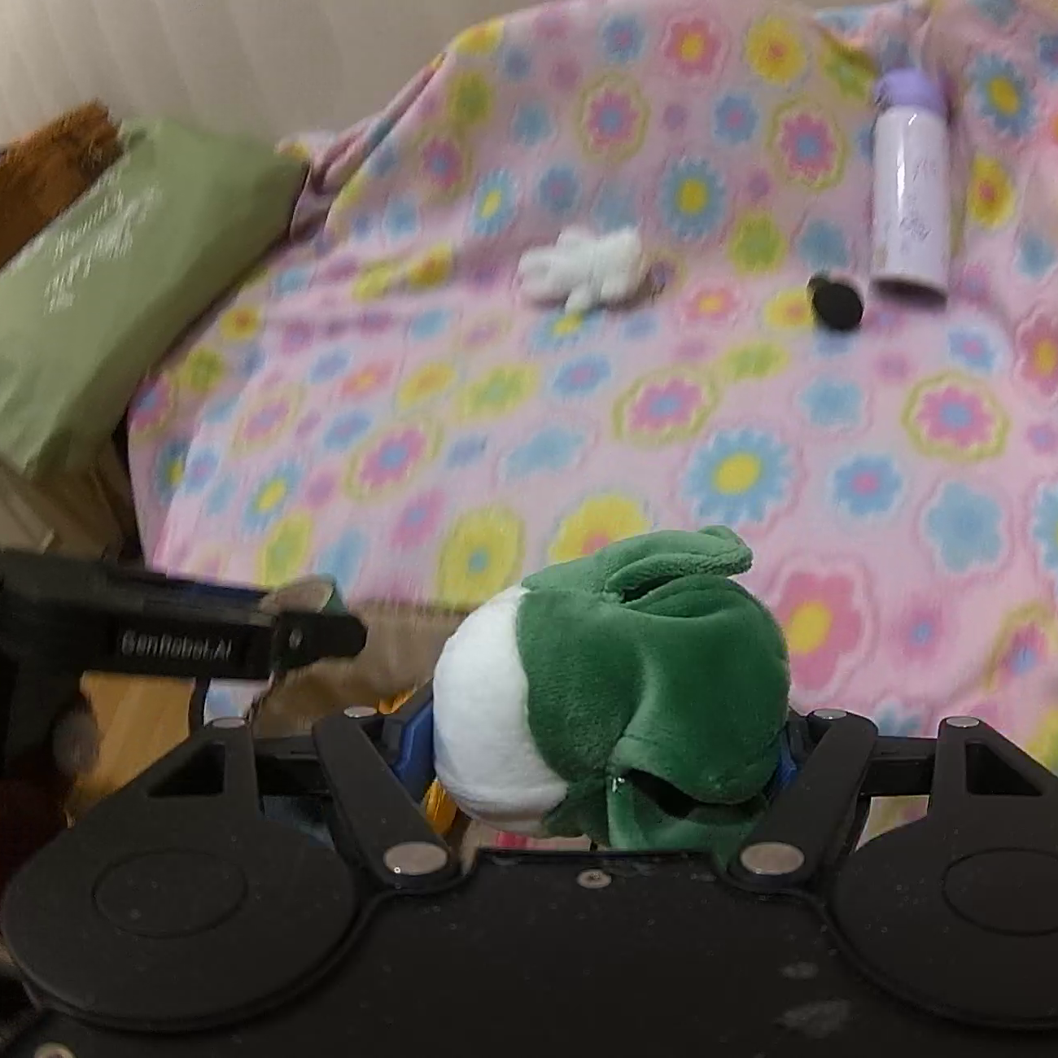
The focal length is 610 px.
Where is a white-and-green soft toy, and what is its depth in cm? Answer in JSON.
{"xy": [611, 699], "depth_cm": 9.2}
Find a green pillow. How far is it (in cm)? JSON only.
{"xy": [159, 269], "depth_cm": 44.2}
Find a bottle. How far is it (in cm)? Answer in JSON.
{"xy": [909, 155], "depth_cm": 33.8}
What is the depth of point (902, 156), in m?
0.342
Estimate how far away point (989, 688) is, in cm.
21.2
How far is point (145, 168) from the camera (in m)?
0.451
